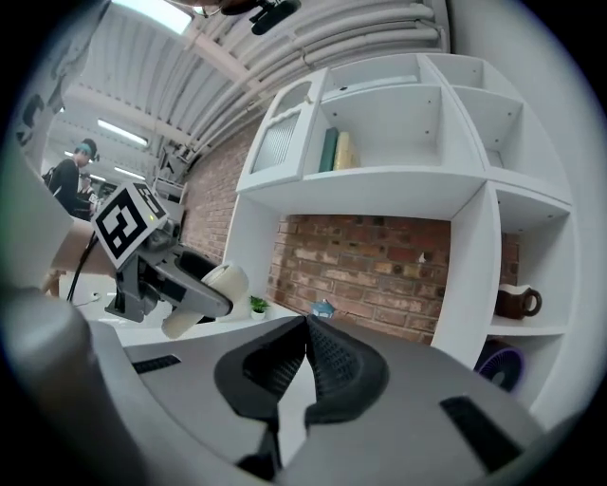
From the camera, how far is the shelves located at (380, 185)? (Unit: cm) Approximately 30.0 cm.
Range to the surface at (374, 271)? (Unit: cm) Approximately 52.7 cm.
What is the depth value of the surface at (260, 245)? (Unit: cm) Approximately 64.6 cm.
